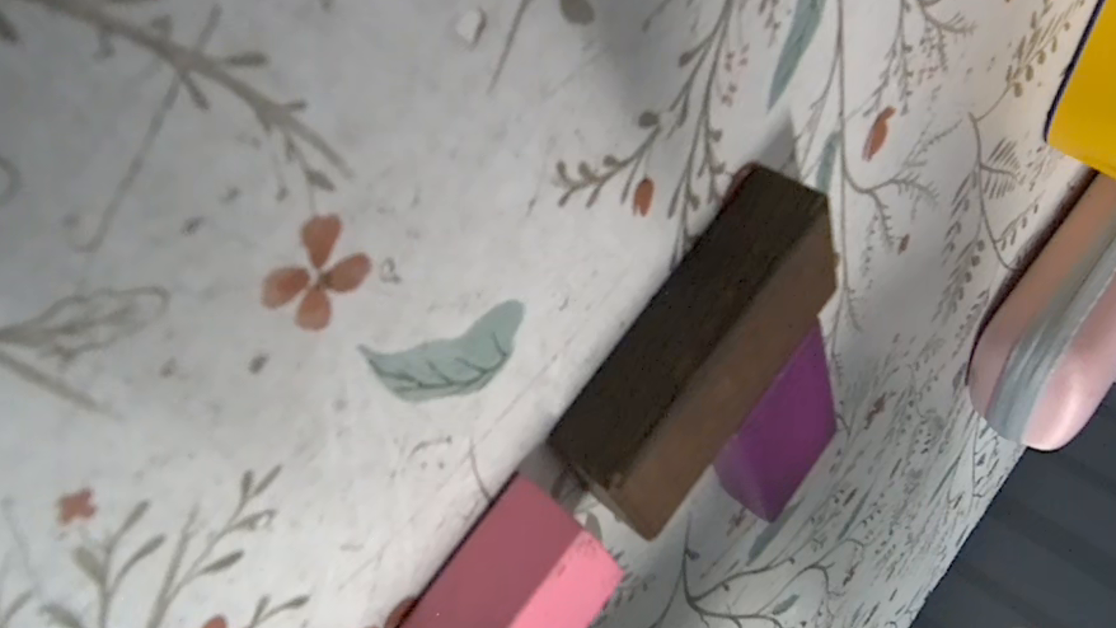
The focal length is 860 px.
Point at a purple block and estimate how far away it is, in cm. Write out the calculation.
Position in the image: (765, 462)
Opposite edges: (738, 500), (829, 375)
Apparent size = √((829 - 738)² + (500 - 375)²) = 155 px
Physical size ≈ 3.2 cm
Distance from the camera = focal length × physical size / apparent size = 860 × 3.2 / 155 = 17.8 cm
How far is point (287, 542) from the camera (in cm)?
10.9
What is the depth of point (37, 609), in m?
0.086
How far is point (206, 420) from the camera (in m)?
0.091
